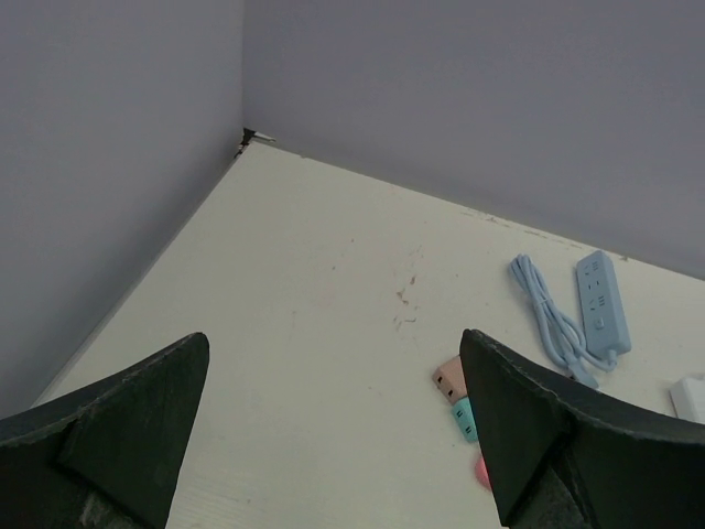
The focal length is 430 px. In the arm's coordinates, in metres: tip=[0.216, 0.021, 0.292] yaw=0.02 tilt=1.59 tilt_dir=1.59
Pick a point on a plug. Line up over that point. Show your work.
Plug: at (448, 379)
Where the gripper would land: (283, 526)
Offset right in the image: about 0.157 m
Offset up in the image: about 0.139 m
Image right, in the arm's axes = (cos(yaw), sin(yaw)) = (cos(0.02), sin(0.02)) = (1.000, 0.020)
Image up, in the arm's axes = (-sin(yaw), cos(yaw)) = (-0.020, 1.000)
Move = offset right * image right + offset up * image up = 0.157 * (1.000, 0.020) + 0.139 * (-0.020, 1.000) = (0.154, 0.142) m
New position = tip + move = (0.216, 0.021) + (0.154, 0.142) = (0.370, 0.163) m
Distance to move = sqrt(0.154^2 + 0.142^2) = 0.209 m
Already lined up (within 0.02 m)? 0.209 >= 0.02, so no
